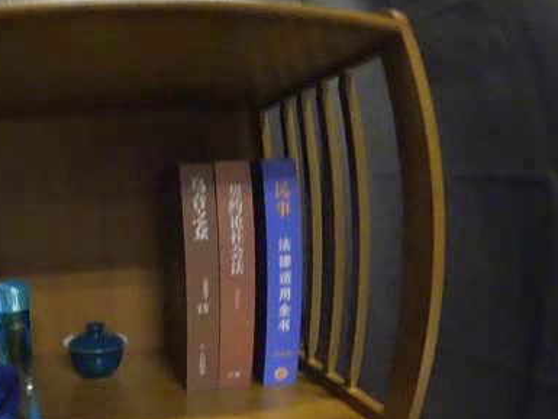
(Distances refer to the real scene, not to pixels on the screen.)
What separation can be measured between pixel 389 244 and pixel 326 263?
58.3 centimetres

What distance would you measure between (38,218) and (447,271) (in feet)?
2.680

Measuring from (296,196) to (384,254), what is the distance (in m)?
0.615

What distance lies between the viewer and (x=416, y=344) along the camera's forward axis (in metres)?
0.360

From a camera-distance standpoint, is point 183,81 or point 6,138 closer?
point 183,81

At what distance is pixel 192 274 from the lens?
47.7 centimetres

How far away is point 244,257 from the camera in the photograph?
499 mm

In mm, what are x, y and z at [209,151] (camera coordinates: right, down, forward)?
(-95, -93, 667)

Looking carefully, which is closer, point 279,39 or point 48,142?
point 279,39

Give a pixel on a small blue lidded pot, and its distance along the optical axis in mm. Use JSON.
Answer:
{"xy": [94, 350], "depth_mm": 475}

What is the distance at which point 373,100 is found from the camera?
1.141 m

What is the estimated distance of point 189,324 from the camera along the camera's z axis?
47.4 cm

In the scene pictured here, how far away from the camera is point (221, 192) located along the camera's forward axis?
1.621 ft

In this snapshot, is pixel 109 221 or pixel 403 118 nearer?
pixel 403 118

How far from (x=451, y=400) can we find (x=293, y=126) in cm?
73.4

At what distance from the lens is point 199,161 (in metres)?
0.658

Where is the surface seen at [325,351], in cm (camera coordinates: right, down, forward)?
(6.1, 17.4, 51.5)

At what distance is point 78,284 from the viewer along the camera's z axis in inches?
22.93

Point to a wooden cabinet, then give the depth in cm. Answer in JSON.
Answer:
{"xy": [63, 61], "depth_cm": 36.4}
